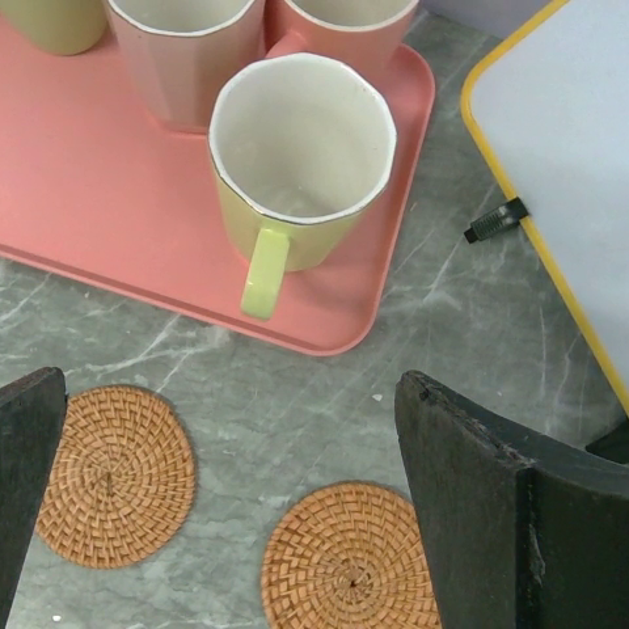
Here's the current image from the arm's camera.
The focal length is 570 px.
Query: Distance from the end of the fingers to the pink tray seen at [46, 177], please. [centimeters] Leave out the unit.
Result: 26.6
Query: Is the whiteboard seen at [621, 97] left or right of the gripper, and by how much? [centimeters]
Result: right 19.5
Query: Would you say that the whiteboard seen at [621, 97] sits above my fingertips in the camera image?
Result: yes
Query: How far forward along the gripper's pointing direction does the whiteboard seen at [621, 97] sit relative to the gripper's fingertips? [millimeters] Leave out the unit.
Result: 190
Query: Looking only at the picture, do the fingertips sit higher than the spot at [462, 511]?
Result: yes
